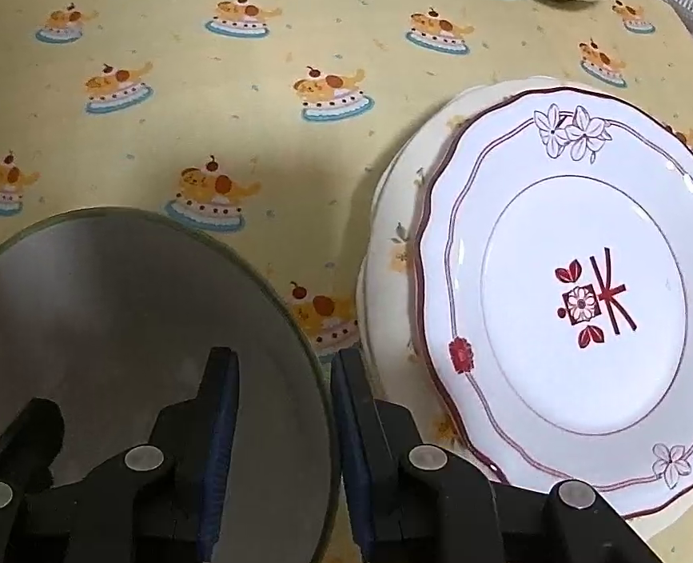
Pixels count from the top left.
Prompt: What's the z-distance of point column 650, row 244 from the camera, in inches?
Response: 8.0

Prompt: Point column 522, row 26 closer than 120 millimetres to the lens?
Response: No.

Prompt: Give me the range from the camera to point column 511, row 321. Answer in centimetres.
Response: 18.9

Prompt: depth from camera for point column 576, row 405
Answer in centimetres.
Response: 18.2

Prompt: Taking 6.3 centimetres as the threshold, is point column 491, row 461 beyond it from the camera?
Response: Yes.

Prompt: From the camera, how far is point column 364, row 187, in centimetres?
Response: 22.6

